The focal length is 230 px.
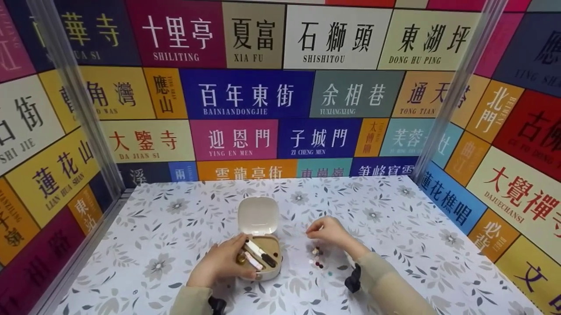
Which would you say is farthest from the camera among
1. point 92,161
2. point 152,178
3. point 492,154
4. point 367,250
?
point 152,178

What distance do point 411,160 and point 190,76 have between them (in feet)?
2.97

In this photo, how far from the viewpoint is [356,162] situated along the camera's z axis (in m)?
0.94

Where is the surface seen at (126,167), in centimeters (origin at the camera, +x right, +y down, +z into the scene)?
(-54.0, 2.4, 84.1)

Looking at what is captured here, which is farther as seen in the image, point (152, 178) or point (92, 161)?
point (152, 178)

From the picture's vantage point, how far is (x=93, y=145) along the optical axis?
0.76 metres

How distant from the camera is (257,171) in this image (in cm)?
91.4

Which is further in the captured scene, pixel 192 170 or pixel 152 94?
pixel 192 170

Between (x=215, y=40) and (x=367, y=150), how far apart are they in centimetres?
66.8

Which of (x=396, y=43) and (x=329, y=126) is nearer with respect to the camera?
(x=396, y=43)

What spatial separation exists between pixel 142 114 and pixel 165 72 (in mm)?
170

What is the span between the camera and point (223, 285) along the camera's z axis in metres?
0.56

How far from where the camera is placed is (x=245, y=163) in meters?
0.89

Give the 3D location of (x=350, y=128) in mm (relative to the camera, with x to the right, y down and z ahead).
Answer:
(280, -123, 858)

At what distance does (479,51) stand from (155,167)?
1.15 metres

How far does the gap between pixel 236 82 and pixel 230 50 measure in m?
0.09

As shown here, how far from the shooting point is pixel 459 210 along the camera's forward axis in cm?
80.5

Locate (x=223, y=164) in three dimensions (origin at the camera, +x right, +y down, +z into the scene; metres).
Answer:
(-0.197, 0.011, 0.886)

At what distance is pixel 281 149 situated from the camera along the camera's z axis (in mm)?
878

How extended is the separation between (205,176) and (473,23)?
3.323 ft

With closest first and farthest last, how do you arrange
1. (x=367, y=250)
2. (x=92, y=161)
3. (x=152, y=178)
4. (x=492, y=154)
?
1. (x=367, y=250)
2. (x=492, y=154)
3. (x=92, y=161)
4. (x=152, y=178)

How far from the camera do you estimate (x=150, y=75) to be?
2.247 ft

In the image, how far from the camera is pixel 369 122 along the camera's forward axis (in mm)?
852
